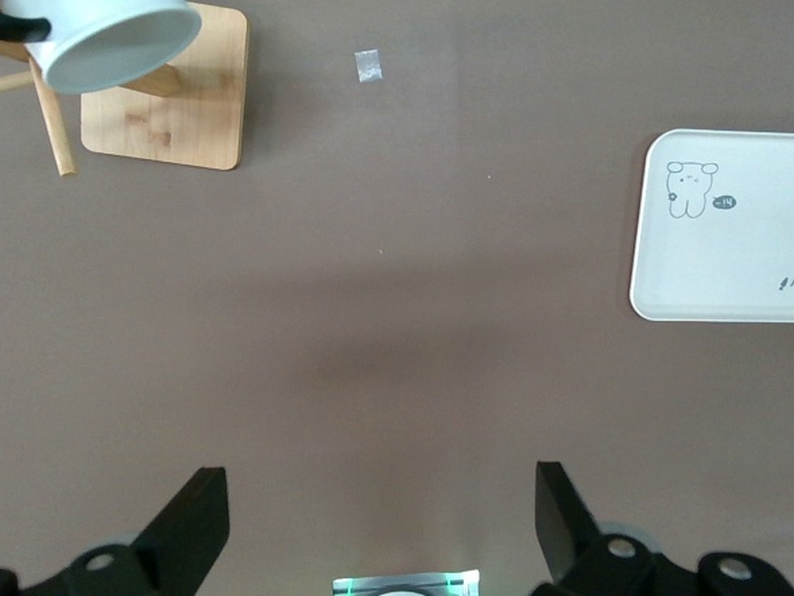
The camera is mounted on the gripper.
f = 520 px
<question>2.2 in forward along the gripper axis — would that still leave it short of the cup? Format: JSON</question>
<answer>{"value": true}</answer>
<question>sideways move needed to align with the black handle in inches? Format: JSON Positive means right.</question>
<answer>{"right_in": -7.4}</answer>
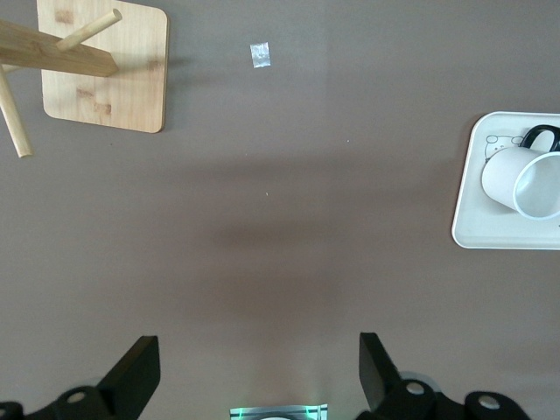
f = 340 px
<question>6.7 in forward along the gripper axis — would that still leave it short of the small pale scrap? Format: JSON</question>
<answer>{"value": true}</answer>
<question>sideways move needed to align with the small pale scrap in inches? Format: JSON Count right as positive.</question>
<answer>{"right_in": -0.9}</answer>
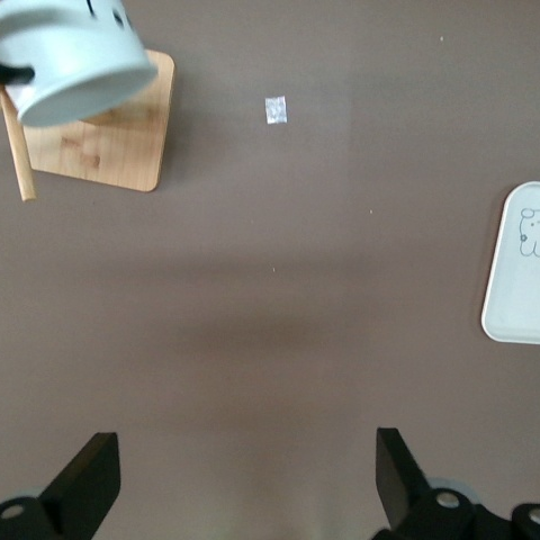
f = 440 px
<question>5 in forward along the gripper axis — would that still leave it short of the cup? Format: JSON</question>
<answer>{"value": false}</answer>
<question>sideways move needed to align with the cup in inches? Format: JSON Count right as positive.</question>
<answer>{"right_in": -3.9}</answer>
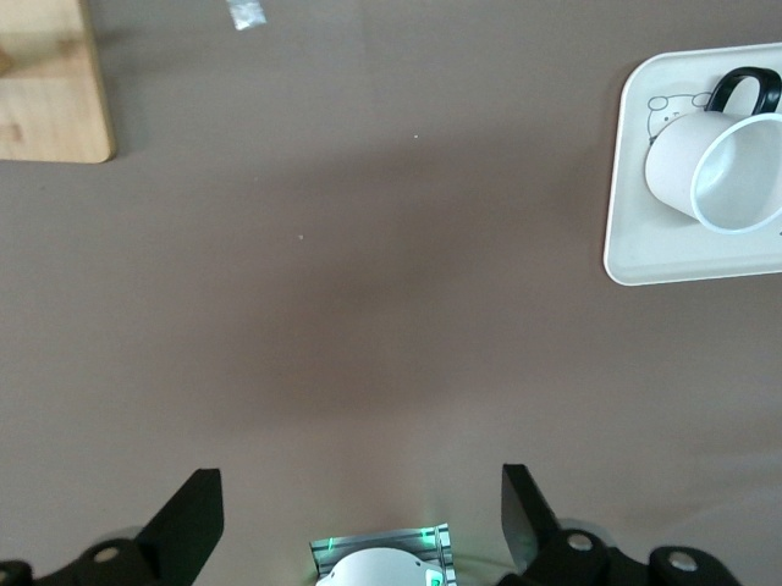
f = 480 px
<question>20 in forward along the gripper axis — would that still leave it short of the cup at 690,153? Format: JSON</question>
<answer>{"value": false}</answer>
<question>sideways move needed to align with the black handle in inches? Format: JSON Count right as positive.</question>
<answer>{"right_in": 11.7}</answer>
